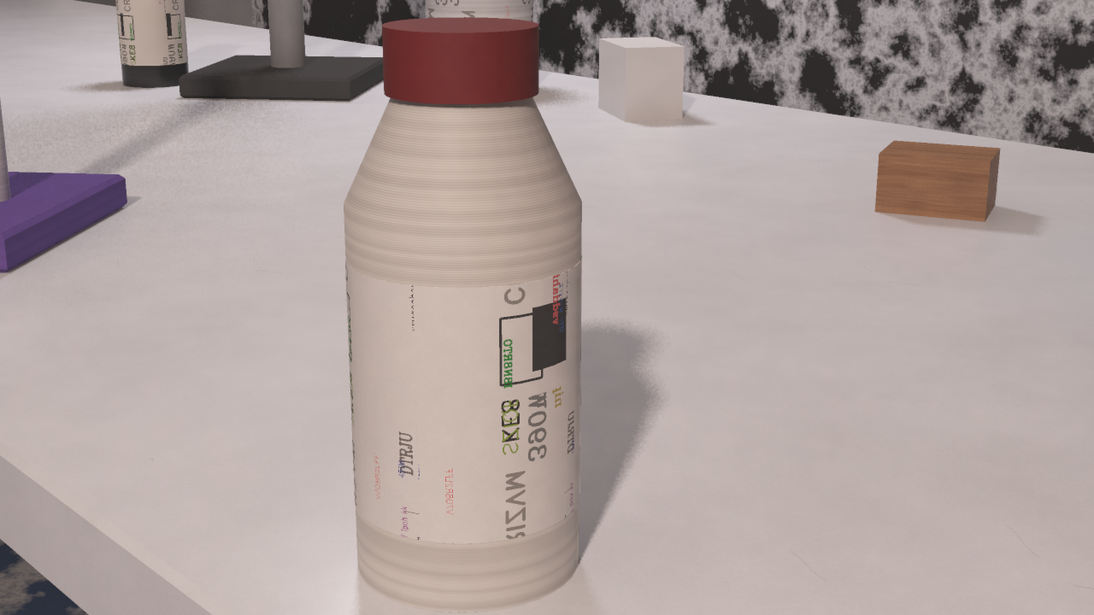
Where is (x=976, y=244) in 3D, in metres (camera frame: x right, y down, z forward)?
(0.171, -0.025, 0.570)

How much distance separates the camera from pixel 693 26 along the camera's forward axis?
4.456ft

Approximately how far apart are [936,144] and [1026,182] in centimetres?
7.6

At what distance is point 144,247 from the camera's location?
56.3 centimetres

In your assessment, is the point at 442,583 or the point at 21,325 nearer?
the point at 442,583

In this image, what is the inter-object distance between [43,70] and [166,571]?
2.807ft

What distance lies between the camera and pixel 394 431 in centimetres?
27.7

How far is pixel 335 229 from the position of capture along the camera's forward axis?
0.592m

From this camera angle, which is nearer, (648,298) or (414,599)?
(414,599)

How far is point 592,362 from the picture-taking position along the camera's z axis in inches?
16.97

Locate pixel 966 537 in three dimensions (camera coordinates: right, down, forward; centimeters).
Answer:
(9.3, 5.1, 31.7)

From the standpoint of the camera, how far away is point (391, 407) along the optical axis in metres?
0.276

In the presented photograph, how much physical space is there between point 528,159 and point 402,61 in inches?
1.16

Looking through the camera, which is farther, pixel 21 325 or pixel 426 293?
pixel 21 325

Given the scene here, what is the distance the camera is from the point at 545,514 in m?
0.286

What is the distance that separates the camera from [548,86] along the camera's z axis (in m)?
0.995

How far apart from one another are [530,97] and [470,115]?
16 mm
